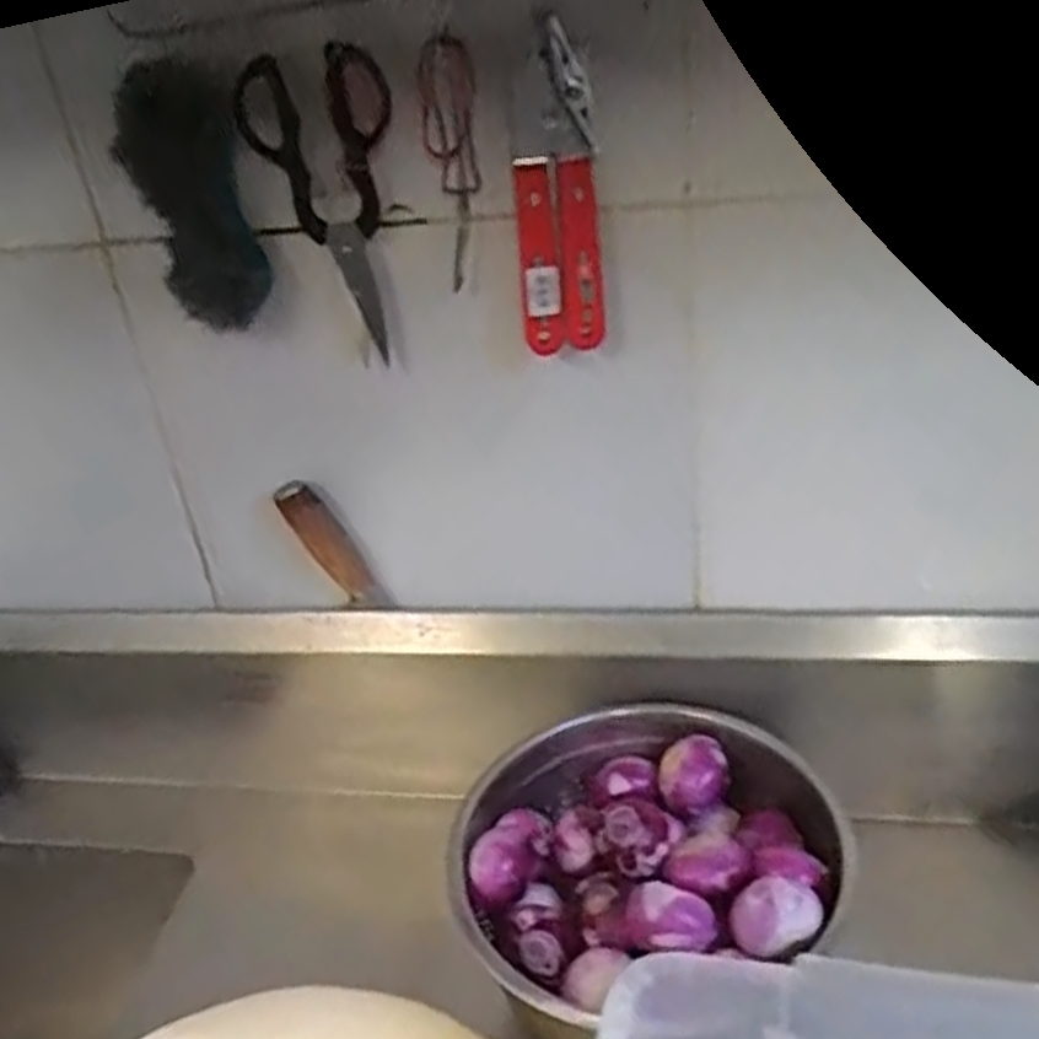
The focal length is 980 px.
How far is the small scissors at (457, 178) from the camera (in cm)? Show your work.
Opposite edges: (437, 31), (462, 286)
Real size across the line of sight ≈ 16.1 cm
Apparent size = √((462 - 437)² + (286 - 31)²) = 256 px
Depth = focal length · real size / apparent size = 980 · 16.1 / 256 = 61.6 cm
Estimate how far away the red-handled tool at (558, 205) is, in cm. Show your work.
Opposite edges: (545, 11), (565, 347)
Real size across the line of sight ≈ 20.5 cm
Apparent size = √((565 - 545)² + (347 - 11)²) = 337 px
Depth = focal length · real size / apparent size = 980 · 20.5 / 337 = 59.6 cm
